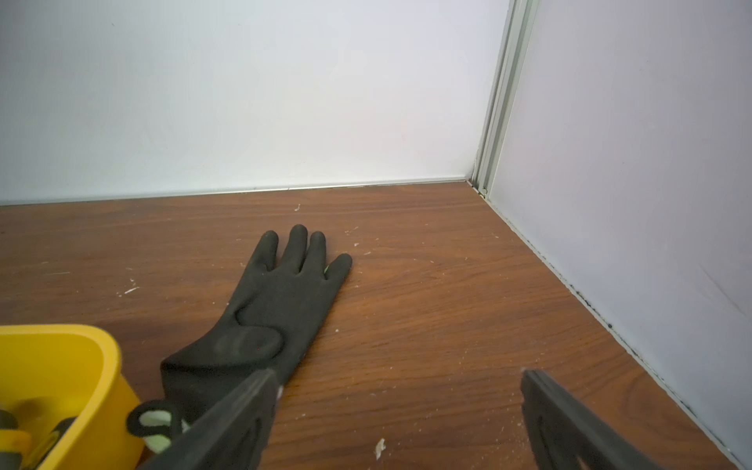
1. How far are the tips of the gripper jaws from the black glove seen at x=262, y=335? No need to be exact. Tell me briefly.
approx 15 cm
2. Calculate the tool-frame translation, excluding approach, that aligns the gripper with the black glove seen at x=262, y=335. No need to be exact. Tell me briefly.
You'd move 10 cm left and 7 cm down.
